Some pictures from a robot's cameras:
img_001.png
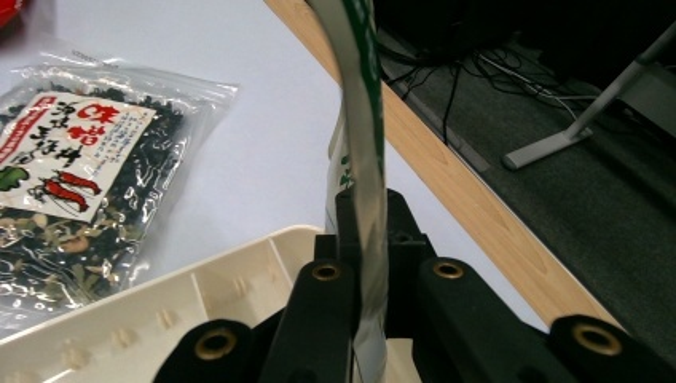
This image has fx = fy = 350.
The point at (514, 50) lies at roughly 1845 mm from the camera.
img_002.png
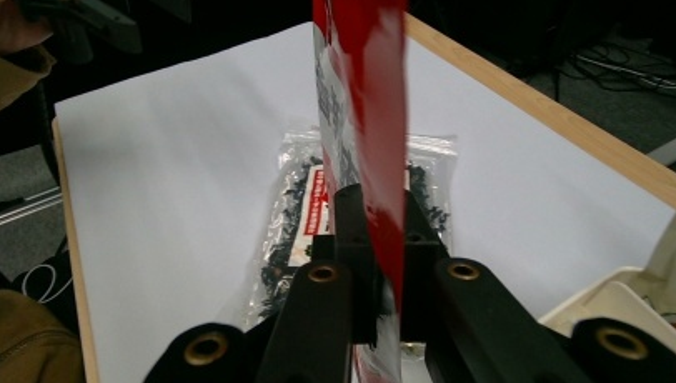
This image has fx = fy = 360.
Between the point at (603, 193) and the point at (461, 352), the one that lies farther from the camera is the point at (603, 193).
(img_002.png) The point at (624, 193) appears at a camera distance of 357 mm.
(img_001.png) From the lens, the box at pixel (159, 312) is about 212 mm away.
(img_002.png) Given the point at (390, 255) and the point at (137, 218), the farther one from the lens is the point at (137, 218).
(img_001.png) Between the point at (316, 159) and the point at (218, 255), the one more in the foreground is the point at (218, 255).
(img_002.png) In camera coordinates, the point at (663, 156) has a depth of 1232 mm.
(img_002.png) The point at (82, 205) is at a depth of 378 mm.
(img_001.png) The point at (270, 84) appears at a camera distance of 383 mm.
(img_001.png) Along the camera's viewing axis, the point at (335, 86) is 398 mm out.
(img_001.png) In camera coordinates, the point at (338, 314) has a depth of 61 mm.
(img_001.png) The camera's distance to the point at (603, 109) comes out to 1281 mm.
